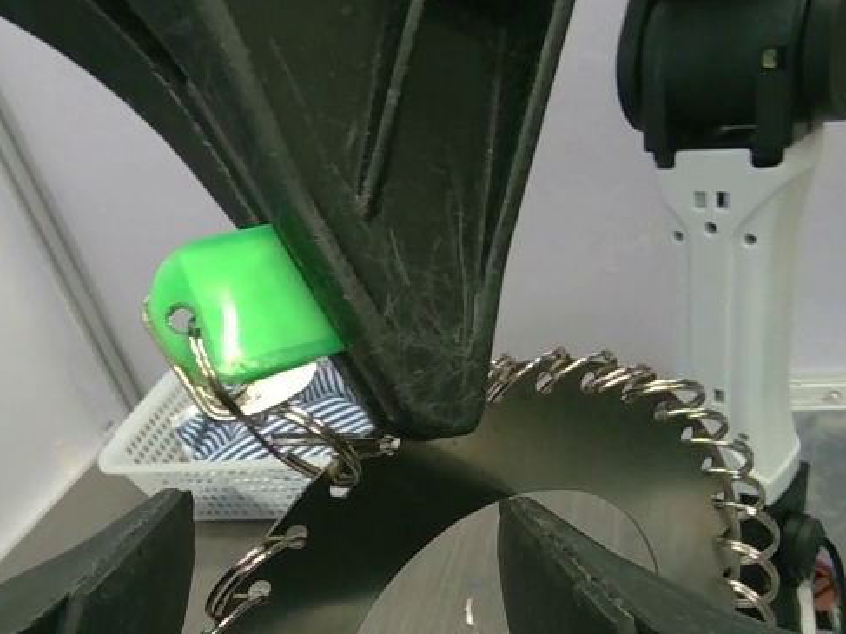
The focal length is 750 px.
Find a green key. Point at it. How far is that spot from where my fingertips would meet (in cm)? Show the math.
Where the fingertips would meet: at (343, 506), depth ≈ 14.9 cm
Green key: at (224, 282), depth ≈ 10.7 cm
Ahead = object depth - fingertip depth = 10.7 - 14.9 = -4.2 cm
Right of the fingertips ≈ -1.6 cm
Down from the fingertips ≈ -3.7 cm
Total distance = √(ahead² + right² + down²) = √((-4.2)² + (-1.6)² + (-3.7)²) = 5.8 cm
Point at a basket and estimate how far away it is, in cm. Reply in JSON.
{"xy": [245, 490], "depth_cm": 72.1}
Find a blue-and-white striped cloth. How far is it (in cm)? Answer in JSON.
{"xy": [219, 442], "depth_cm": 84.0}
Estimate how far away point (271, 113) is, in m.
0.10
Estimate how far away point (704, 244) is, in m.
0.36
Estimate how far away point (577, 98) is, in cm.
65.3
